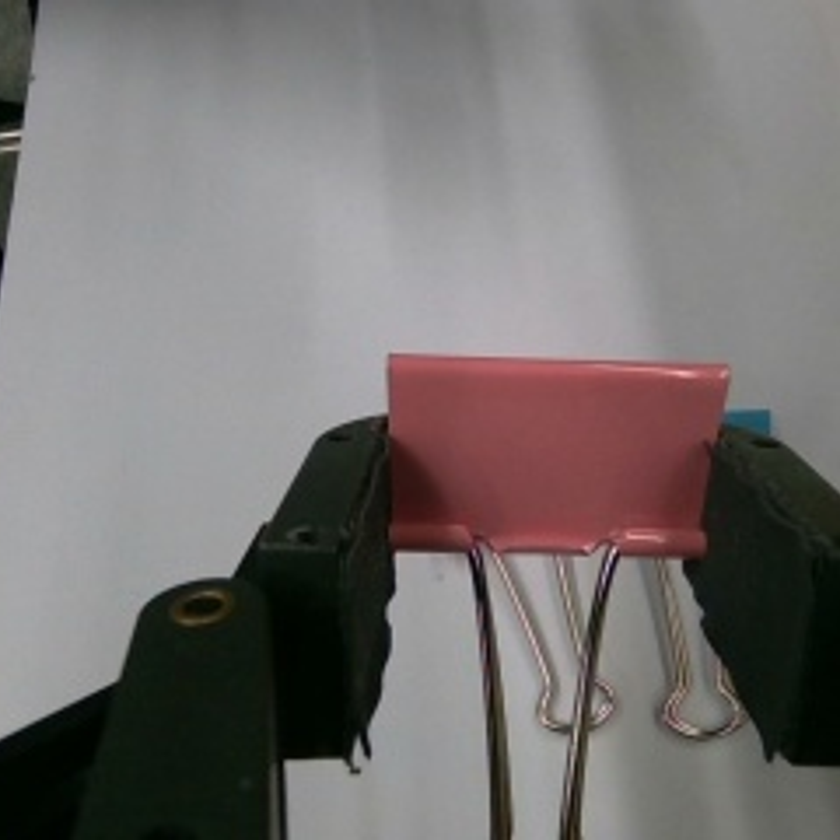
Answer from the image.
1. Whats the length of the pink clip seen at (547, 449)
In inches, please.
About 1.4in
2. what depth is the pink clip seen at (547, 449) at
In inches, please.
About 3.3in
